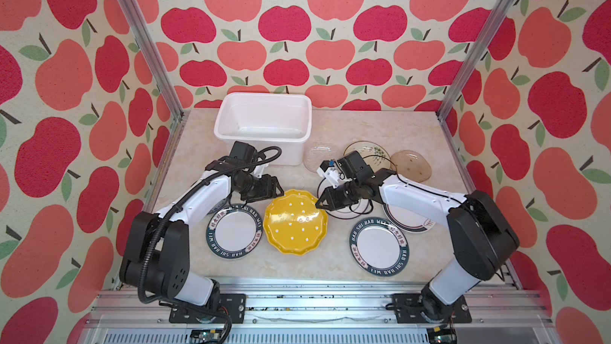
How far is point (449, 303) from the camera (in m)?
0.623
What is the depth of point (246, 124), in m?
1.156
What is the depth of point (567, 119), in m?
0.686
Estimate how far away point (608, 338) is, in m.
0.601
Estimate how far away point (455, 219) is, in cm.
46.6
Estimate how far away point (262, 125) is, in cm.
117.3
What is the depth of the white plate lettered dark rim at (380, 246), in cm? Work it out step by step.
Edges: (360, 266), (399, 226)
Physical size ≈ 18.0 cm
Apparent size = sqrt((399 - 360)^2 + (266 - 226)^2) = 56 px
Focal length ≈ 280 px
Depth = focal length * physical size / apparent size = 280 * 18.0 / 56 = 90.0 cm
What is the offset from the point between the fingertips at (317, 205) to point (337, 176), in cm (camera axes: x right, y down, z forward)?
5.7, -10.1, -4.9
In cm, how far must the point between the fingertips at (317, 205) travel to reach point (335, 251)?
14.8
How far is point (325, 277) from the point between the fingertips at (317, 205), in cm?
20.4
